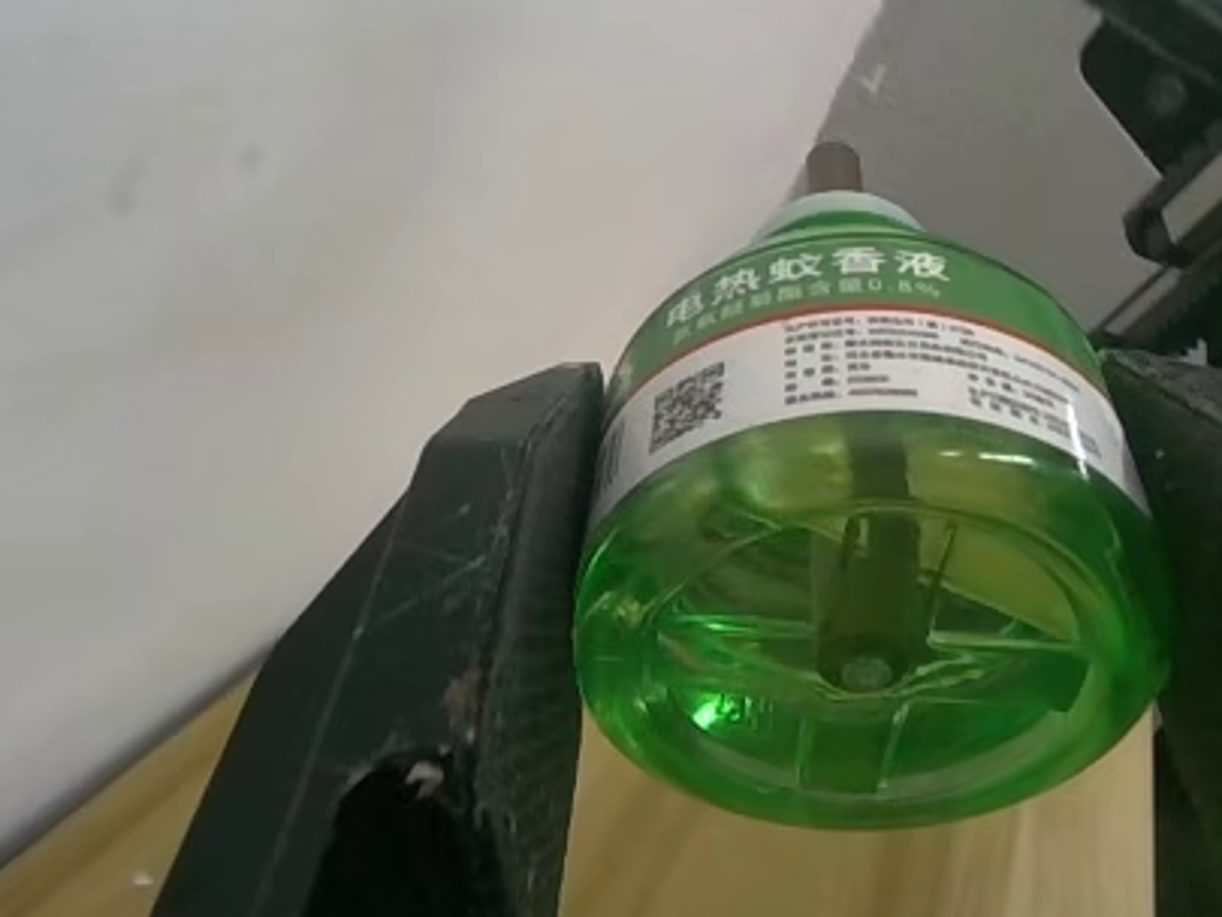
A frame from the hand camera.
In this image, the depth of the green bottle located at (867, 595) is roughly 79mm.
The real-world width of the green bottle located at (867, 595) is close to 36mm.
